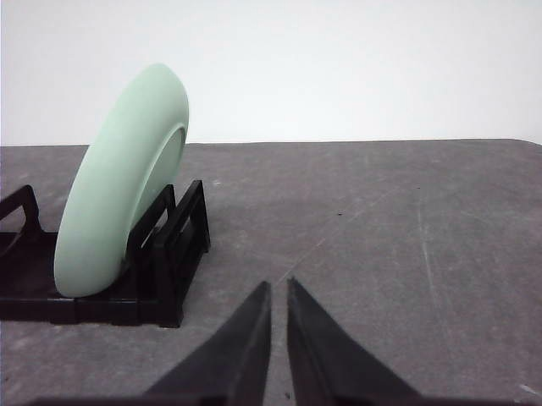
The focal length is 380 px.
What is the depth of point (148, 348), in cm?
29.0
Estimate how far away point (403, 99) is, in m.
0.706
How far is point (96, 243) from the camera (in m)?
0.244
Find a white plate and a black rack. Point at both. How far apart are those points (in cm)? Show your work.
White plate: pixel (132, 160), depth ≈ 24.4 cm
Black rack: pixel (161, 264), depth ≈ 28.5 cm
Gap across the image ≈ 7.3 cm
Depth gap = 28.5 - 24.4 = 4.1 cm
Total distance = √(gap across the image² + depth gap²) = √(7.3² + 4.1²) = 8.4 cm
